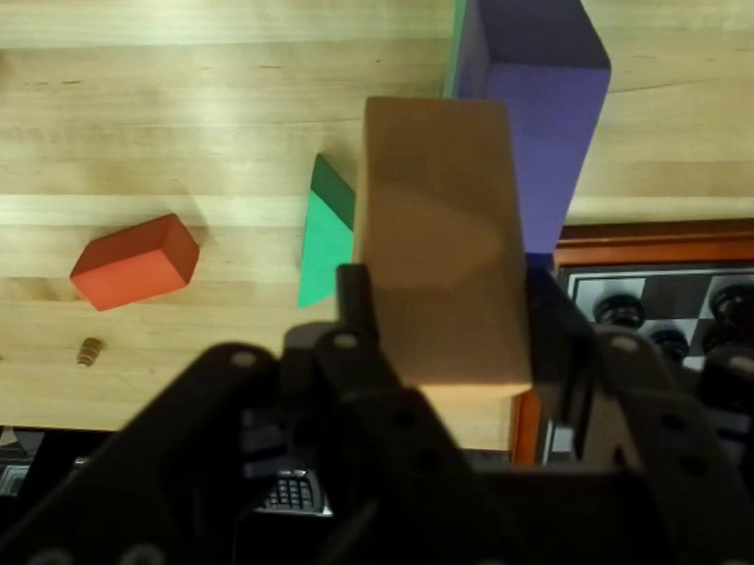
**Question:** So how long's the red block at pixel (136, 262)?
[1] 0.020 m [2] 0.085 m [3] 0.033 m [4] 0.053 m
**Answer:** 2

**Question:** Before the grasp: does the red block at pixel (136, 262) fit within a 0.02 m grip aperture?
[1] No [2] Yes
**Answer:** 1

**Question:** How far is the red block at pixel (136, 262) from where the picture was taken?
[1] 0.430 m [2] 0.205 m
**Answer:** 1

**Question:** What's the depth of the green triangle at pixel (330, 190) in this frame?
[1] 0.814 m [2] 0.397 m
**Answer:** 2

